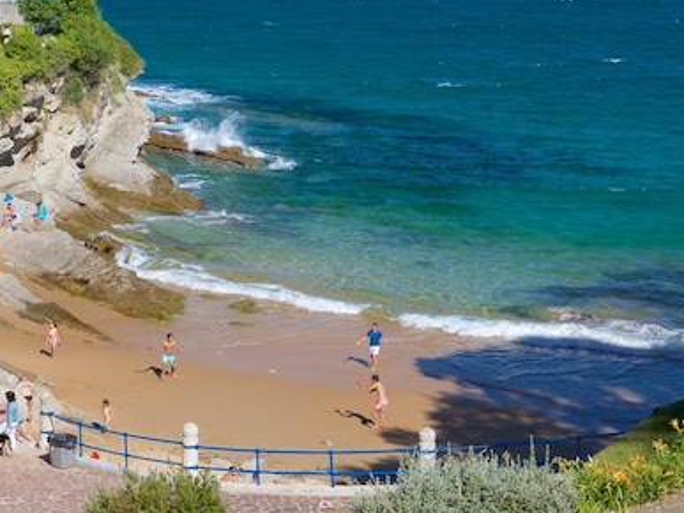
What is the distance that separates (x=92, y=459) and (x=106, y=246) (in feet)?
71.1

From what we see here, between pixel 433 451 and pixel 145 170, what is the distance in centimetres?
3401

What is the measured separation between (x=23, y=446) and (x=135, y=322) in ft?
47.1

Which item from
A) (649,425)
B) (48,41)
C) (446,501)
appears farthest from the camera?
(48,41)

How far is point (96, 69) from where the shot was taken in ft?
158

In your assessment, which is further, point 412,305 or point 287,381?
point 412,305

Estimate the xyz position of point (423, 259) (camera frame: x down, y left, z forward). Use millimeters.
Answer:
(68, -2452, 42755)

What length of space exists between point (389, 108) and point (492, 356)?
40.1 meters

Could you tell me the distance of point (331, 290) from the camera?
3872 centimetres

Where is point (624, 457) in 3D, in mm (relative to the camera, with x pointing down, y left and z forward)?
(2403, -3363, 17168)

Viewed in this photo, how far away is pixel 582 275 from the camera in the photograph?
137ft

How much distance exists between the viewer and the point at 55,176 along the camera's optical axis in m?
46.1

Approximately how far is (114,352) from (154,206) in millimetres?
16517

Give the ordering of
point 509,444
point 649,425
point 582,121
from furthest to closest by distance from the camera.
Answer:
point 582,121 > point 509,444 > point 649,425

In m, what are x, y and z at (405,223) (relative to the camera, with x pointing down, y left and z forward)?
(-1.13, -2.13, 47.33)

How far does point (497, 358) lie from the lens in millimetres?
33844

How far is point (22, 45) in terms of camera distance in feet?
146

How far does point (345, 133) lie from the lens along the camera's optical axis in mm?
65024

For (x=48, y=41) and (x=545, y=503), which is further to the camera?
(x=48, y=41)

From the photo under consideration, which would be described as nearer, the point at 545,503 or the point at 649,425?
the point at 545,503

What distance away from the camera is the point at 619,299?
129 ft

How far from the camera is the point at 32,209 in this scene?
41883 millimetres

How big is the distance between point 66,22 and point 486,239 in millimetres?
16719
